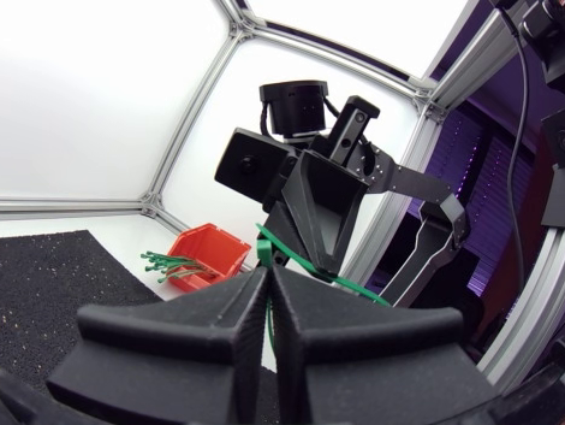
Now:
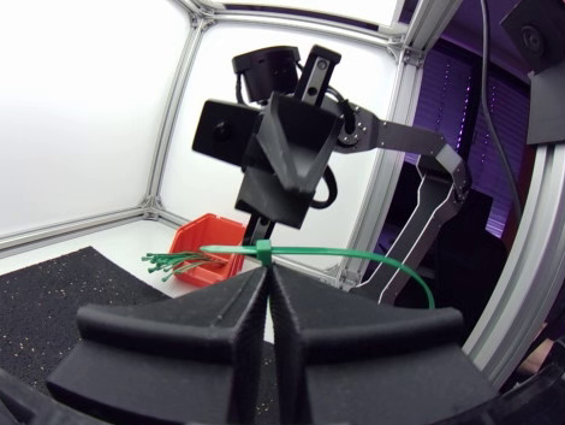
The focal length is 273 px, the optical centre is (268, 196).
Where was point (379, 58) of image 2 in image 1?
[402, 107]
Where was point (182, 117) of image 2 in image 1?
[200, 122]
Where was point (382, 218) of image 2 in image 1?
[377, 260]
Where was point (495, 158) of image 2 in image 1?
[488, 219]
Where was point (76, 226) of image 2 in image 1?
[73, 206]
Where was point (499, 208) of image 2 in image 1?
[483, 269]
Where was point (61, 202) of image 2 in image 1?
[66, 179]
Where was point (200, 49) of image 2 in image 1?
[232, 59]
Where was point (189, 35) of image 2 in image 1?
[225, 43]
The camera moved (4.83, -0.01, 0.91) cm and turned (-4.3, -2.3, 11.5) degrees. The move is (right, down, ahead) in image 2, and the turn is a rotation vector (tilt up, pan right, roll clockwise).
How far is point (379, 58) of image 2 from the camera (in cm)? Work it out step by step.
Same point in image 1: (402, 107)
Lens distortion: too large to triangulate
Depth ~ 70.9 cm
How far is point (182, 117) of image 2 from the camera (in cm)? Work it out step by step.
Same point in image 1: (200, 122)
Lens distortion: too large to triangulate
Depth ~ 90.2 cm
